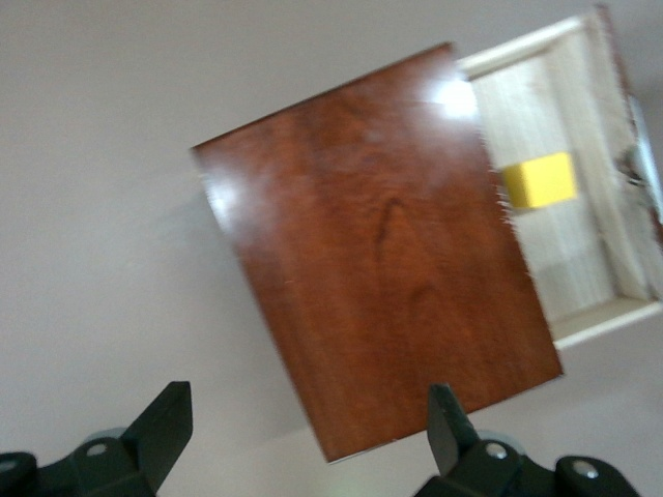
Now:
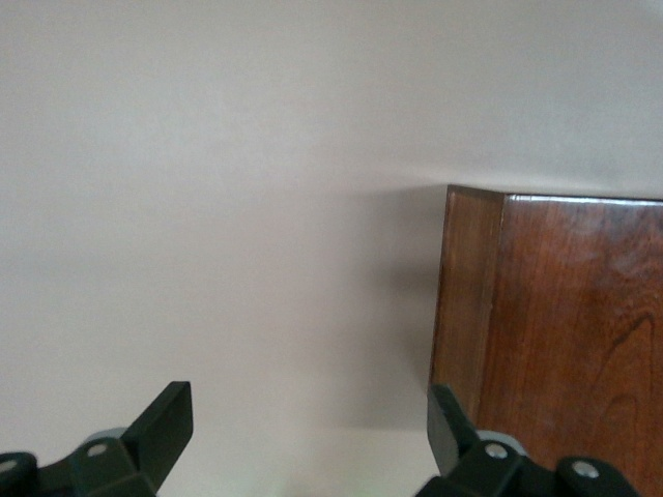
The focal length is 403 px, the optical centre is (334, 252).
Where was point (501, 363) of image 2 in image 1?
[279, 310]
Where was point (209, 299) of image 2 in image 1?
[86, 369]
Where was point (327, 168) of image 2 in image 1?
[130, 202]
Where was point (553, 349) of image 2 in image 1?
[320, 274]
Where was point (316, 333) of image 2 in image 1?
[196, 359]
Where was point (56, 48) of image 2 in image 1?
out of view
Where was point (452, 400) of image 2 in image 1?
on the gripper
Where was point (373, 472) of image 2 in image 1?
[320, 475]
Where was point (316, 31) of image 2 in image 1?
[62, 89]
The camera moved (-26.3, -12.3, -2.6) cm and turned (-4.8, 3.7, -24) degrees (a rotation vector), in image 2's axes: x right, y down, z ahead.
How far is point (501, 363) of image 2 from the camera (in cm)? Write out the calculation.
Same point in image 1: (279, 310)
Lens distortion: small
Corrected for the turn = (279, 310) rotated by (4.8, -3.7, 24) degrees = (241, 244)
Shift in x = 241 - 501 = -260 px
Pixels from centre = 241 - 334 = -93 px
Depth = (focal length · move right - pixels from centre · move ahead) / shift = (403 · (-26.3) - (-93) · (-2.6)) / (-260) = (-10598.9 - 241.8) / (-260) = -10840.7 / (-260) = 41.7 cm
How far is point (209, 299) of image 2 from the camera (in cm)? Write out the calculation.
Same point in image 1: (86, 369)
Lens distortion: small
Corrected for the turn = (86, 369) rotated by (4.8, -3.7, 24) degrees = (31, 219)
Shift in x = 31 - 209 = -178 px
Pixels from centre = 31 - 334 = -303 px
Depth = (focal length · move right - pixels from centre · move ahead) / shift = (403 · (-26.3) - (-303) · (-2.6)) / (-178) = (-10598.9 - 787.8) / (-178) = -11386.7 / (-178) = 64.0 cm
